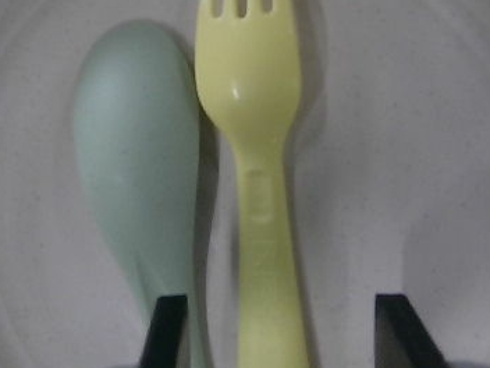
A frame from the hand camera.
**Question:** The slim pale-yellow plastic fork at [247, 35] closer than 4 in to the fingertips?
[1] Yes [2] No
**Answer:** 1

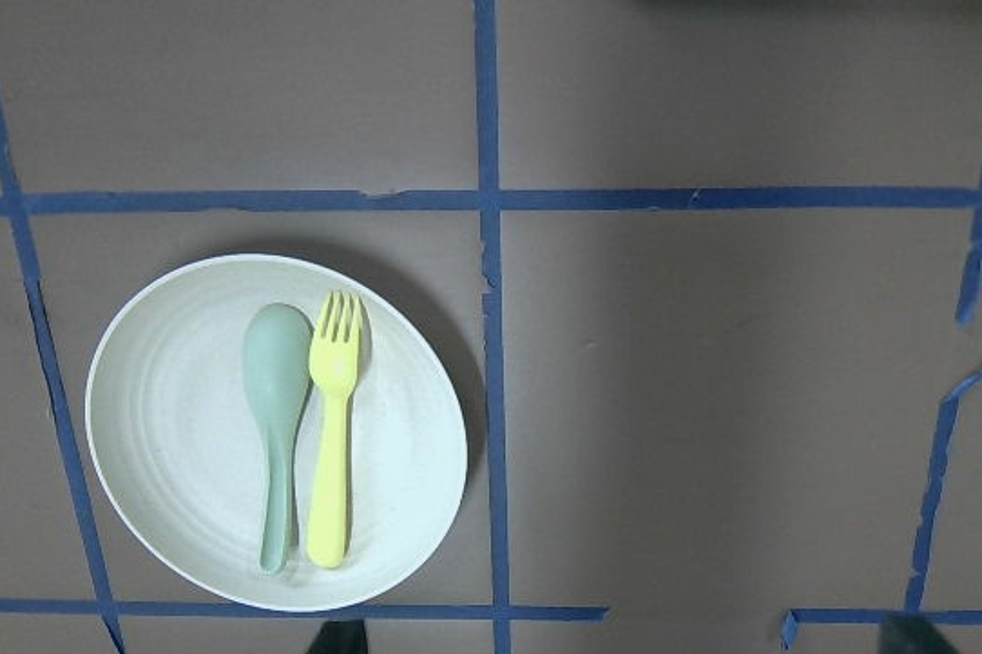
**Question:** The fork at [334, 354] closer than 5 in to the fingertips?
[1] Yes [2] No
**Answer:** 2

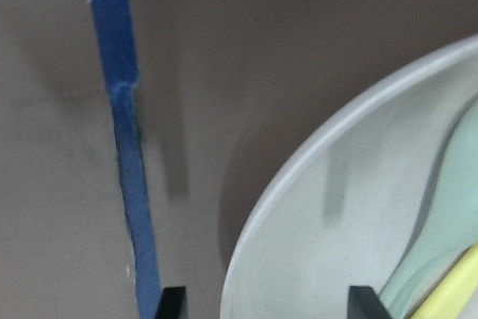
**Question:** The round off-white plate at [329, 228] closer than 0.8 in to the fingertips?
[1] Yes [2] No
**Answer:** 2

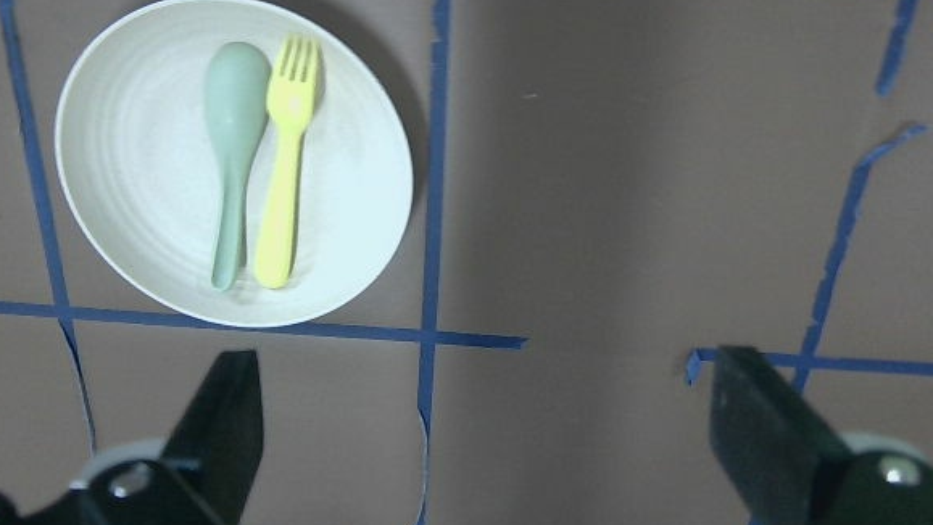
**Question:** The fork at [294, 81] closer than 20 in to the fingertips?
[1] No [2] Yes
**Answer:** 2

